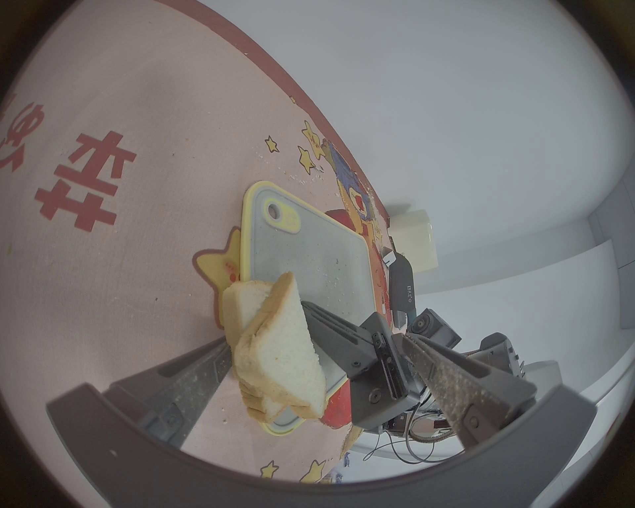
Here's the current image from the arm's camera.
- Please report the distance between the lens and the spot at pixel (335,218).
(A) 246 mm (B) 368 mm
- (A)
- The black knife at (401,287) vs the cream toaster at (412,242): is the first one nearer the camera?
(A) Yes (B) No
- (A)
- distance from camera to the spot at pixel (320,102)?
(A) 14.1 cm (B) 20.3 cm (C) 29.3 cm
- (C)
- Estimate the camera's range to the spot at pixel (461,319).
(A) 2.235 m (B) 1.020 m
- (B)
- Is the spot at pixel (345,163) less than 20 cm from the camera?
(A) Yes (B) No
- (B)
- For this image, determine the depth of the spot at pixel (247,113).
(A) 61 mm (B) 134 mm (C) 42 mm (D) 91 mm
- (B)
